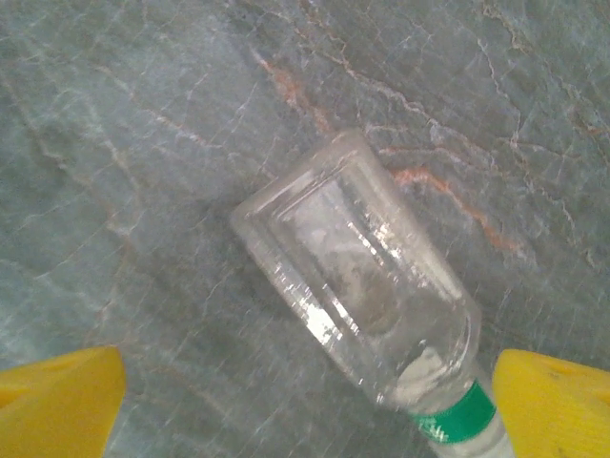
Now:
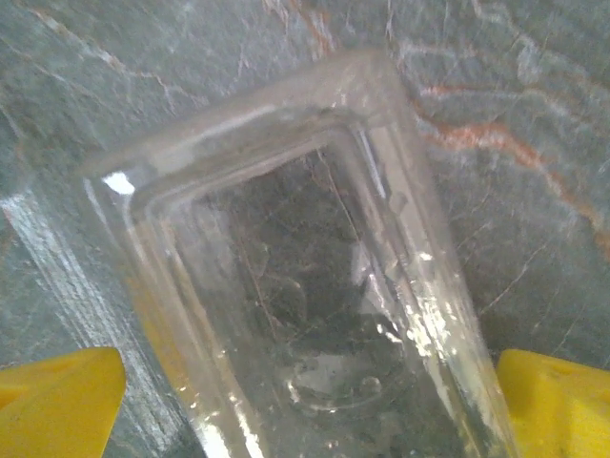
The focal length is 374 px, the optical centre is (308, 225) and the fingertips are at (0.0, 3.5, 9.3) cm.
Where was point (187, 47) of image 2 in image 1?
[241, 129]
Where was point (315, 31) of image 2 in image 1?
[317, 118]
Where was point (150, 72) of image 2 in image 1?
[219, 145]
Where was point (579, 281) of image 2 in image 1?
[478, 258]
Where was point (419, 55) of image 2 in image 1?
[376, 131]
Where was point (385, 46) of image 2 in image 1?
[357, 126]
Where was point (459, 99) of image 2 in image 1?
[401, 155]
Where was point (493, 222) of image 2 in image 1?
[427, 226]
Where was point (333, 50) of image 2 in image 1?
[327, 129]
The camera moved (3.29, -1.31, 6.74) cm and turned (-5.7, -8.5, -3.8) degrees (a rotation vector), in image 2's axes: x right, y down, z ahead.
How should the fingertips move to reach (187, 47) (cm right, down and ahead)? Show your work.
Same point in image 1: (241, 129)
Lens distortion: small
Corrected for the turn = (241, 129) rotated by (5.7, 8.5, 3.8) degrees = (304, 87)
Parallax in x = 304 − 187 = 117 px
Pixels from centre = 304 − 308 = -4 px
Depth = (focal length × move right − pixels from centre × move ahead) / parallax = (374 × 3.29 − (-4) × 6.74) / 117 = (1230.46 − (-26.96)) / 117 = 1257.42 / 117 = 10.7 cm
Right of the camera = (x − centre x) × depth / focal length = (187 − 308) × 10.7 / 374 = -3.5 cm
Down from the camera = (y − centre y) × depth / focal length = (47 − 225) × 10.7 / 374 = -5.1 cm
From the fingertips = (right, down, depth) − fingertips = (-3.5, -5.1, 10.7) − (0.0, 3.5, 9.3) = (-3.5, -8.6, 1.4) cm
Between the fingers? no
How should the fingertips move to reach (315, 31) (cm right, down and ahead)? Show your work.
Same point in image 1: (317, 118)
Lens distortion: small
Corrected for the turn = (317, 118) rotated by (5.7, 8.5, 3.8) degrees = (383, 77)
Parallax in x = 383 − 315 = 68 px
Pixels from centre = 383 − 308 = 75 px
Depth = (focal length × move right − pixels from centre × move ahead) / parallax = (374 × 3.29 − 75 × 6.74) / 68 = (1230.46 − 505.5) / 68 = 724.96 / 68 = 10.7 cm
Right of the camera = (x − centre x) × depth / focal length = (315 − 308) × 10.7 / 374 = 0.2 cm
Down from the camera = (y − centre y) × depth / focal length = (31 − 225) × 10.7 / 374 = -5.6 cm
From the fingertips = (right, down, depth) − fingertips = (0.2, -5.6, 10.7) − (0.0, 3.5, 9.3) = (0.2, -9.1, 1.4) cm
Between the fingers? no
